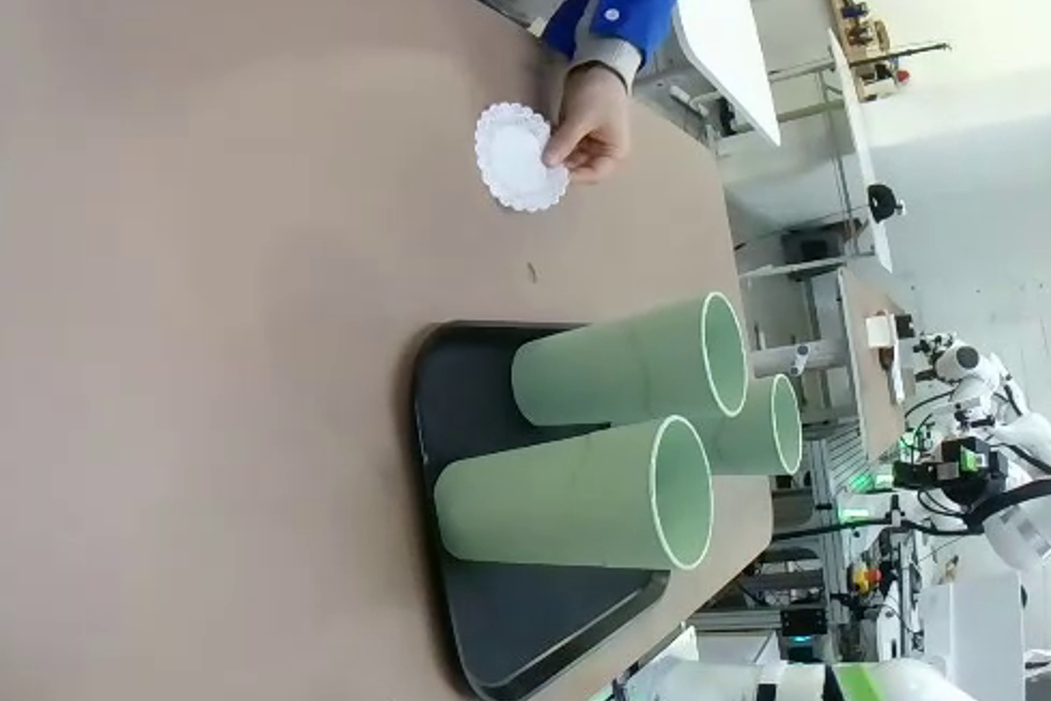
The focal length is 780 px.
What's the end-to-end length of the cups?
around 6.7 inches

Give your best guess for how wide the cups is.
around 2.9 inches

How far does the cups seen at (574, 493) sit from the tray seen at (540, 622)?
around 7.5 inches

